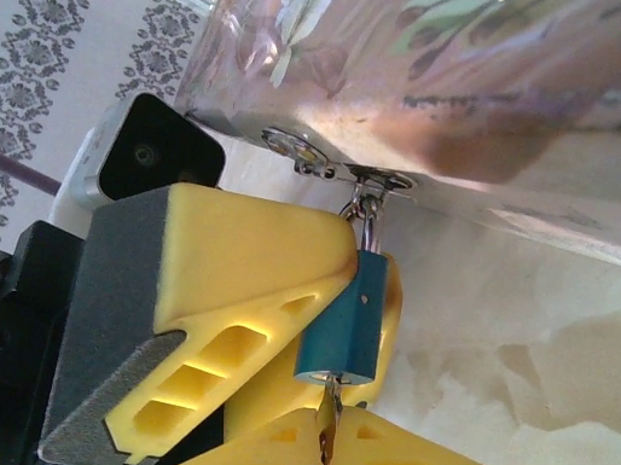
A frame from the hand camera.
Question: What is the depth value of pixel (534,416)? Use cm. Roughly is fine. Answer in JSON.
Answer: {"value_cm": 11}

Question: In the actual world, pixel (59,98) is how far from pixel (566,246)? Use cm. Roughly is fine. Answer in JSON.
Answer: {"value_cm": 64}

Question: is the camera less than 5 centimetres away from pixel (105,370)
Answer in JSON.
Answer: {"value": false}

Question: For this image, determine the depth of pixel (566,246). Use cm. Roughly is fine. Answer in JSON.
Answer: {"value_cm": 12}

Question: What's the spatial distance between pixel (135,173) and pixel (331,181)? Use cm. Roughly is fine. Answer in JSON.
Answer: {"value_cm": 11}

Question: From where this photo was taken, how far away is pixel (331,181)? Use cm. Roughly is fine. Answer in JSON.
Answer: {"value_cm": 25}

